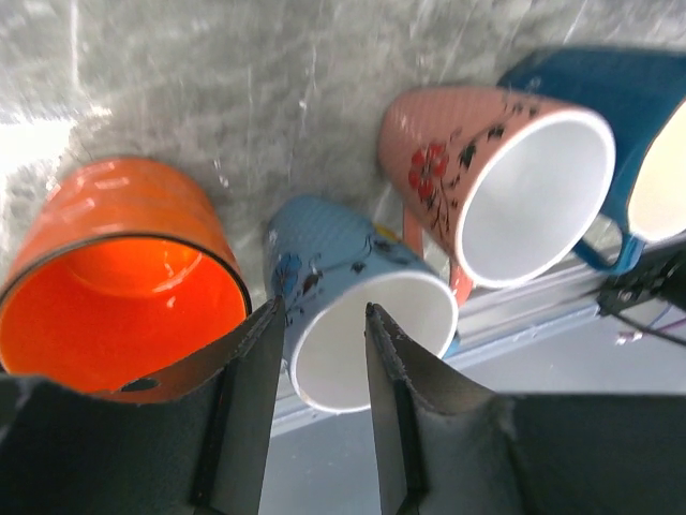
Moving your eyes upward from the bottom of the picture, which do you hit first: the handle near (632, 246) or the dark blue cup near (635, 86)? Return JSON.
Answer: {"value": "the handle"}
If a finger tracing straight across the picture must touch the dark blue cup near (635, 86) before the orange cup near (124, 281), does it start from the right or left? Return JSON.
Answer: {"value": "right"}
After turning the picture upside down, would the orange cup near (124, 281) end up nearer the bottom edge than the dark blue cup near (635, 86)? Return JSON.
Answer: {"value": "no"}
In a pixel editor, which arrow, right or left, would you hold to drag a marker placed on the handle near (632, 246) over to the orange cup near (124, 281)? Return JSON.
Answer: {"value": "left"}
